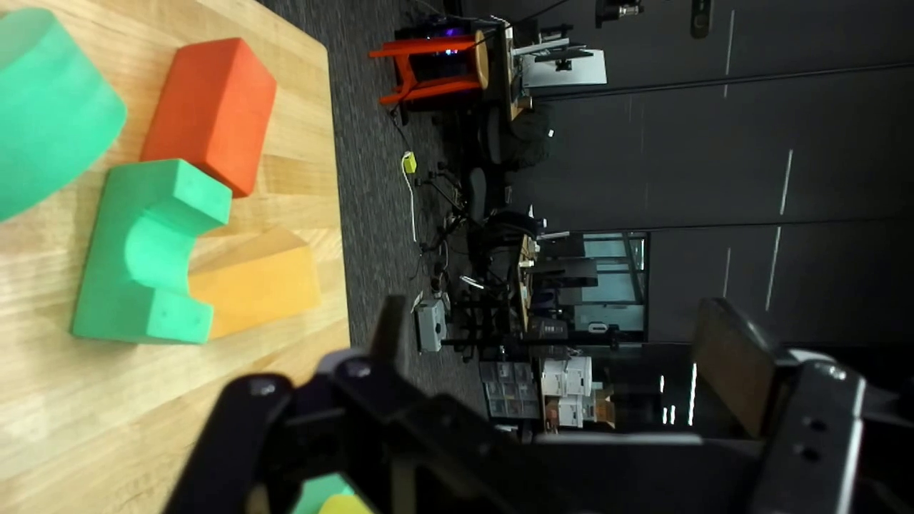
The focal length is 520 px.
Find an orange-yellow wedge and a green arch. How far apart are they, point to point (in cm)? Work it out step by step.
Orange-yellow wedge: pixel (260, 285), depth ≈ 28.3 cm
Green arch: pixel (136, 265), depth ≈ 21.1 cm
Offset across the image ≈ 2.6 cm
Depth offset = 28.3 - 21.1 = 7.2 cm
Distance = √(offset across the image² + depth offset²) = √(2.6² + 7.2²) = 7.7 cm
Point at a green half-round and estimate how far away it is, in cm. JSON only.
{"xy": [50, 115], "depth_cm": 16.2}
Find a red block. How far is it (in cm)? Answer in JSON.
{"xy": [215, 115], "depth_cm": 24.2}
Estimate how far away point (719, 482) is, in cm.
8.5
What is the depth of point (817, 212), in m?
4.611
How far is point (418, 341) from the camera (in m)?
3.816
